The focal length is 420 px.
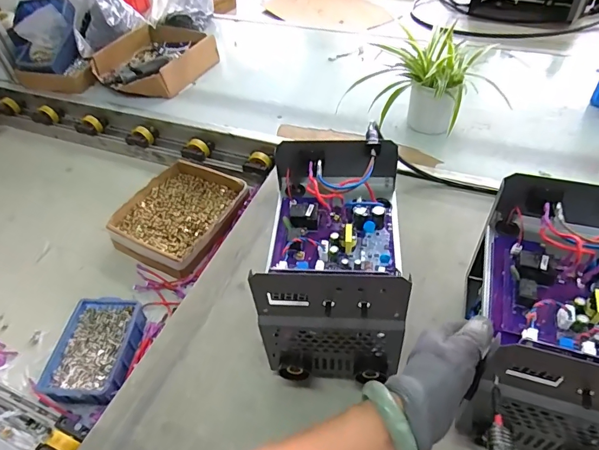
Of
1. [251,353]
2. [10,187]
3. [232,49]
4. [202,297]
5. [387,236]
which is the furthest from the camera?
[232,49]

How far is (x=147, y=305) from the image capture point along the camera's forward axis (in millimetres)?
690

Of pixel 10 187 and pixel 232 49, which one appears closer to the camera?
pixel 10 187

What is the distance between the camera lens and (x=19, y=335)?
0.674m

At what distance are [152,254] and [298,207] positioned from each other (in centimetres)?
34.9

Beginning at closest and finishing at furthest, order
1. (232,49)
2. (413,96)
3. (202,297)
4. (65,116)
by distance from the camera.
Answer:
(202,297), (413,96), (65,116), (232,49)

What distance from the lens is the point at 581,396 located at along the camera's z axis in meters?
0.337

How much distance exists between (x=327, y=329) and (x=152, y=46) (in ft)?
3.238

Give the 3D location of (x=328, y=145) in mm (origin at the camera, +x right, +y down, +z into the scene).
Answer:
(36, -97, 519)

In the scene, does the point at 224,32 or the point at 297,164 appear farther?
the point at 224,32

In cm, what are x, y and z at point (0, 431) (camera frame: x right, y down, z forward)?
(-37.7, 26.0, 53.4)

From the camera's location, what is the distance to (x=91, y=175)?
0.947 m

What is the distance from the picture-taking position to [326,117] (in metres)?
0.855

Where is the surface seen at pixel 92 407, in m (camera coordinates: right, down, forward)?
(-0.280, 0.247, 0.574)

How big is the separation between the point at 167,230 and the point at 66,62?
1.899ft

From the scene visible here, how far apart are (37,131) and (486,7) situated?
1204 millimetres

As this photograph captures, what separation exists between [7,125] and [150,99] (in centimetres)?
40.8

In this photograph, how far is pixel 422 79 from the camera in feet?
2.491

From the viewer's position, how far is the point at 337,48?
1050 mm

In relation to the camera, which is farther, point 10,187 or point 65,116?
point 65,116

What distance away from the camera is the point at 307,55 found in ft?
3.483

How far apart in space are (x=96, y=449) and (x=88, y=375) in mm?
126

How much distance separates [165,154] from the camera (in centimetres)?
93.0
